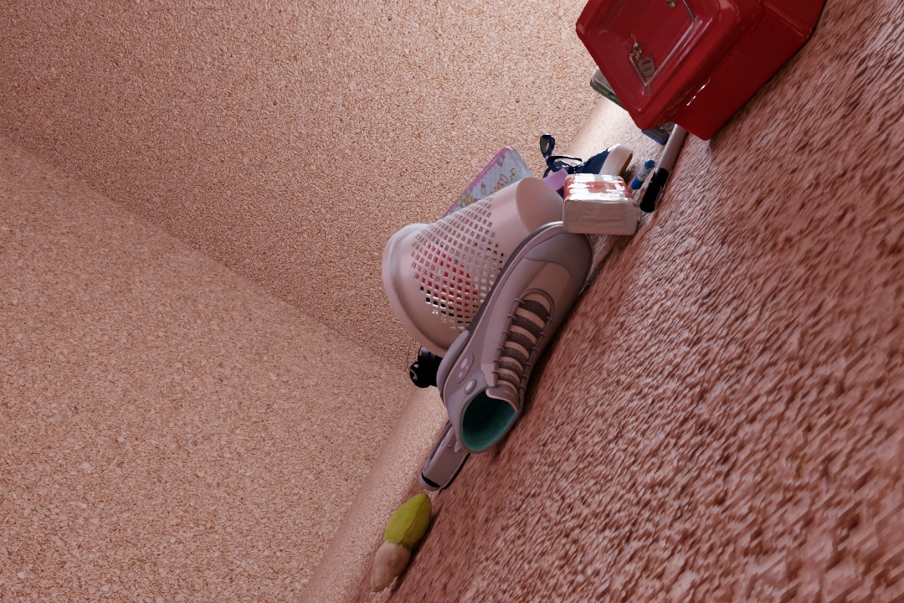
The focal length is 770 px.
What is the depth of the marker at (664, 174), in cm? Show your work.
Edges: (682, 126), (643, 211)
Actual span across the view ≈ 9.4 cm
Span in pixels = √((682 - 643)² + (211 - 126)²) = 94 px
Distance from the camera = focal length × actual span / span in pixels = 770 × 9.4 / 94 = 77.0 cm
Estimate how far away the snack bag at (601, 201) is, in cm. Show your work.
Edges: (563, 210), (641, 210)
Actual span across the view ≈ 8.7 cm
Span in pixels = 641 - 563 = 78 px
Distance from the camera = focal length × actual span / span in pixels = 770 × 8.7 / 78 = 85.9 cm
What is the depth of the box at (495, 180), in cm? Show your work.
Edges: (447, 210), (563, 184)
Actual span across the view ≈ 16.9 cm
Span in pixels = √((563 - 447)² + (210 - 184)²) = 119 px
Distance from the camera = focal length × actual span / span in pixels = 770 × 16.9 / 119 = 109.4 cm
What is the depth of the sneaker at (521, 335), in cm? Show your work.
Edges: (562, 225), (456, 436)
Actual span across the view ≈ 24.8 cm
Span in pixels = √((562 - 456)² + (436 - 225)²) = 236 px
Distance from the camera = focal length × actual span / span in pixels = 770 × 24.8 / 236 = 80.9 cm
